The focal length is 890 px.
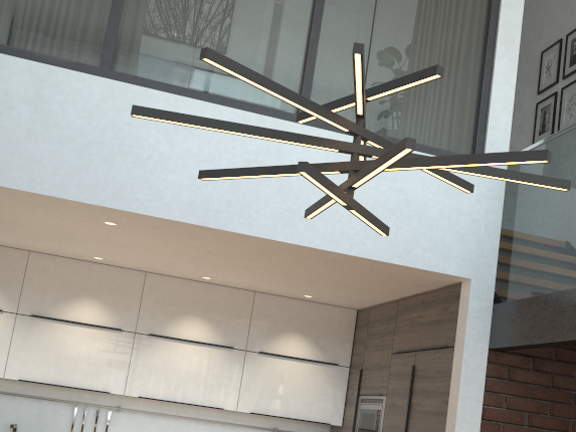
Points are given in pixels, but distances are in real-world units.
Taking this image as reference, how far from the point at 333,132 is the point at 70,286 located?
2.61 meters

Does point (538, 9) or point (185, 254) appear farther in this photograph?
point (538, 9)

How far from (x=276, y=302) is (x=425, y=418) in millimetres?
1936

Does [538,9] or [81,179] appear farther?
[538,9]

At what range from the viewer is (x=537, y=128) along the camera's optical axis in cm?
773

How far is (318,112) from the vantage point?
2.29m

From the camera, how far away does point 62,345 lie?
6605 mm

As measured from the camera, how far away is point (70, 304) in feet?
21.9

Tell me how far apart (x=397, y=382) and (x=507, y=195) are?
1.53 m

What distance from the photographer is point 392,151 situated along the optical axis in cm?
206

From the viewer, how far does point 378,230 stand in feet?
8.45

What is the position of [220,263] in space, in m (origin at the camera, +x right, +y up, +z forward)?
(-0.45, -0.32, 6.02)

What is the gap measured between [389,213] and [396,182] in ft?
0.64

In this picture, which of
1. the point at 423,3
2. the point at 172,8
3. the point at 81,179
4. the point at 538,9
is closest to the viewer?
the point at 81,179

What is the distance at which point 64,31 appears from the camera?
4.96 meters

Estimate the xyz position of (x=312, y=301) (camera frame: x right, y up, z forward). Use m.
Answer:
(0.20, -0.69, 7.16)

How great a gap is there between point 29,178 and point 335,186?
113 inches

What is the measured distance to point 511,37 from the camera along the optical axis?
18.5 ft

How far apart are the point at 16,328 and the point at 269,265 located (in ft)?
6.73

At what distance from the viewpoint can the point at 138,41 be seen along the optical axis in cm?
506

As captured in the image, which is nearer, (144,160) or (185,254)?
(144,160)

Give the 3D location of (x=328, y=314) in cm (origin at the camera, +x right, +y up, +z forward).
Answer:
(33, -80, 716)

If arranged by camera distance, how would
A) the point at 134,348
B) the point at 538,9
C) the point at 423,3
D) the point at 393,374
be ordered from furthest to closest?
1. the point at 538,9
2. the point at 134,348
3. the point at 393,374
4. the point at 423,3
